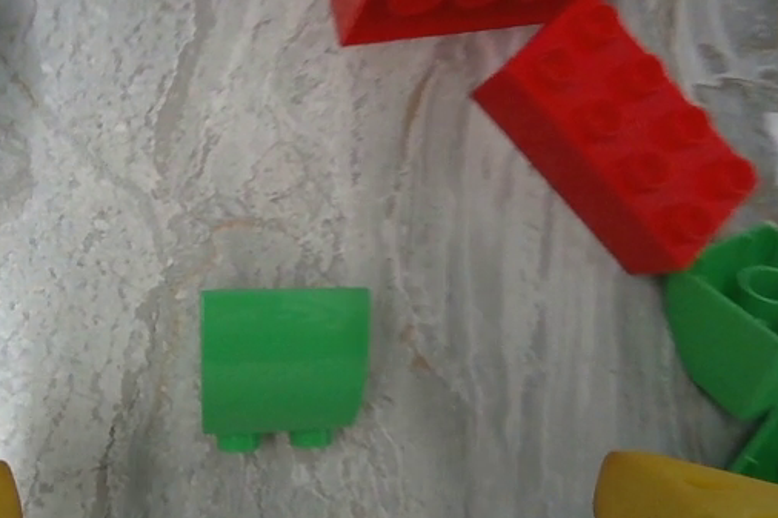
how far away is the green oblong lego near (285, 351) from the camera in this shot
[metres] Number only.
0.11
